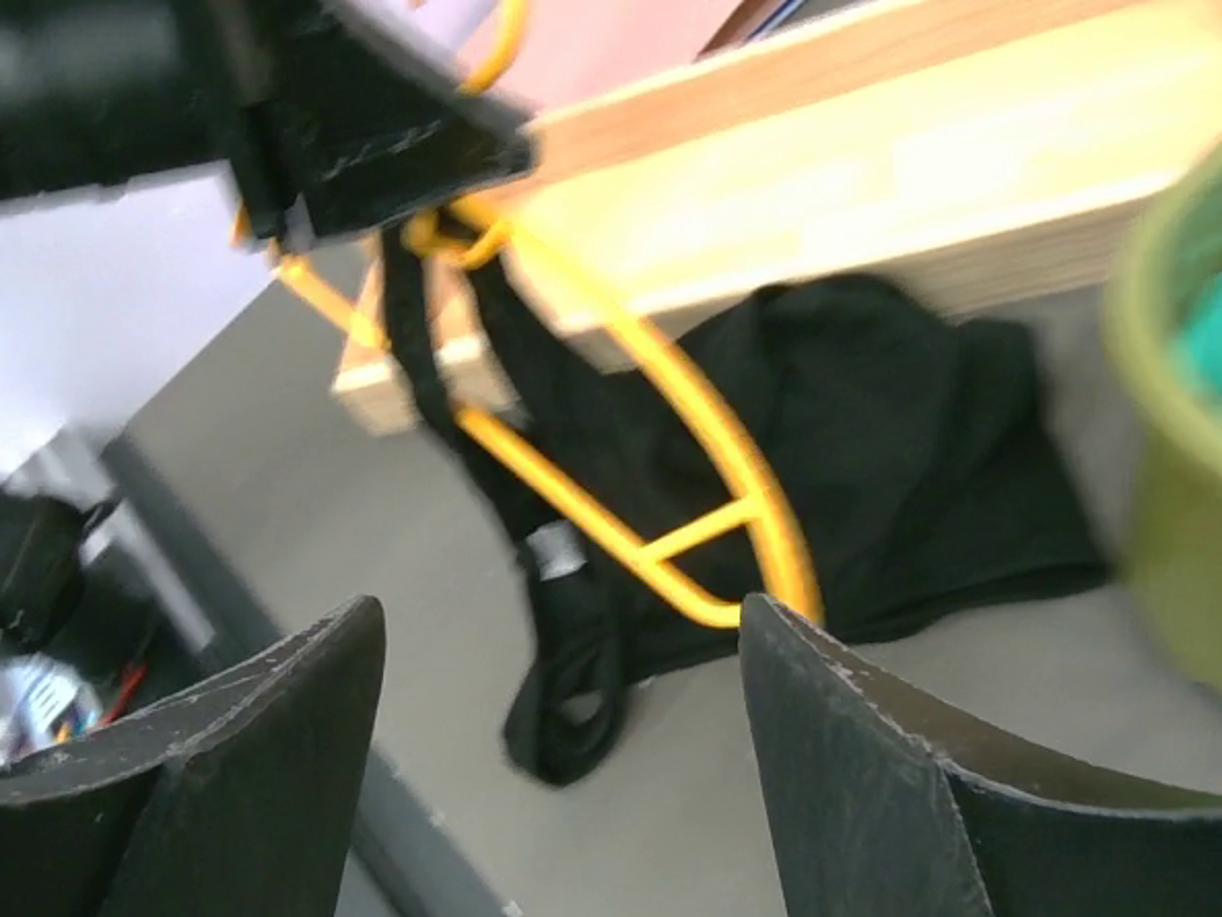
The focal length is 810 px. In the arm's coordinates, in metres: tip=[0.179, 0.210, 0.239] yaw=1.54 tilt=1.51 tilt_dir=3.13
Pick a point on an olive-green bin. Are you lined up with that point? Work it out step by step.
Olive-green bin: pixel (1183, 551)
Spot straight below the gripper: (780, 866)
Gap right in the image ≈ 0.144 m
Gap up in the image ≈ 0.052 m
Image right, in the arm's axes = (cos(yaw), sin(yaw)) = (cos(1.54), sin(1.54)) = (0.031, 1.000)
Image up, in the arm's axes = (-sin(yaw), cos(yaw)) = (-1.000, 0.031)
Move = gap right × image right + gap up × image up = 0.144 × (0.031, 1.000) + 0.052 × (-1.000, 0.031) = (-0.048, 0.146) m
New position = tip + move = (0.179, 0.210) + (-0.048, 0.146) = (0.131, 0.356) m
Length of the move = √((-0.048)² + 0.146²) = 0.154 m
Lined up (within 0.02 m)? 0.154 ≥ 0.02, so no
